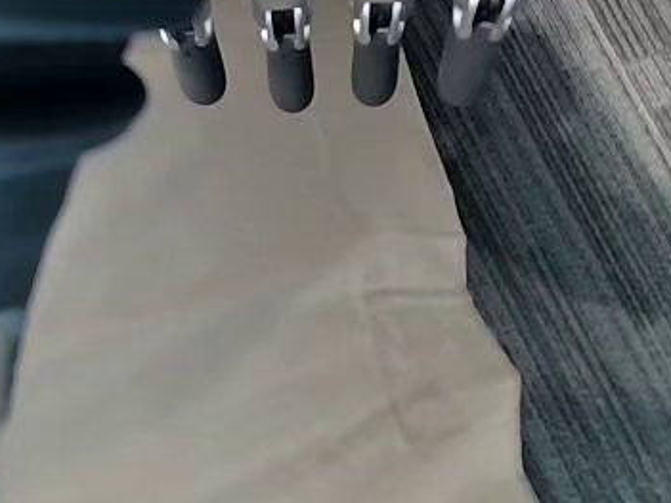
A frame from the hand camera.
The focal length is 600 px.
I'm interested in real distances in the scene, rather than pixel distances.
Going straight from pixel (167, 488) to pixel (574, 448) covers 26.3 inches.
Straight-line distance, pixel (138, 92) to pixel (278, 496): 12.2 inches.
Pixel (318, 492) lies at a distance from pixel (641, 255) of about 20.5 inches.
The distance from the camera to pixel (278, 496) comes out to 13.2 inches.
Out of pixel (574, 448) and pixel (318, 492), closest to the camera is pixel (318, 492).
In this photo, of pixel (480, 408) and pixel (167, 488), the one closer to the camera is pixel (167, 488).
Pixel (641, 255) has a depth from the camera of 28.1 inches.
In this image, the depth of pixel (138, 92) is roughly 2.6 inches.
